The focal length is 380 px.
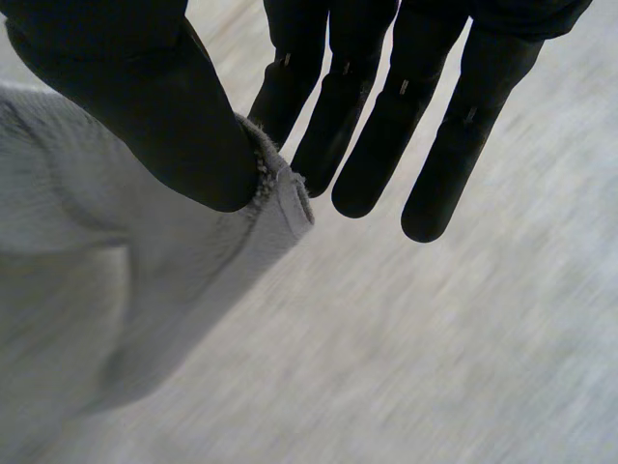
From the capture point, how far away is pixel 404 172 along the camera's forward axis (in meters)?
0.446
